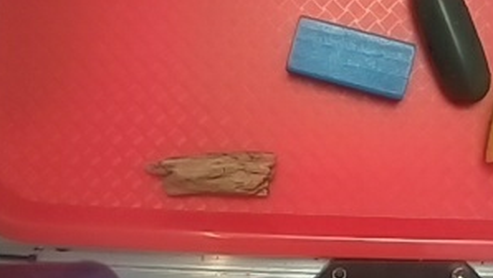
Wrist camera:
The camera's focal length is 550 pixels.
Operator: Fingers open to 2 in. Is the blue block seen at 353,57 too wide for them? (Y/N)
Robot: N
Operator: In the displayed image, does the brown rough chunk lie down or up relative to the blue block seen at 353,57?
Robot: down
Operator: The brown rough chunk is where the blue block seen at 353,57 has to end up. Which way does it move, left or right?
Robot: left
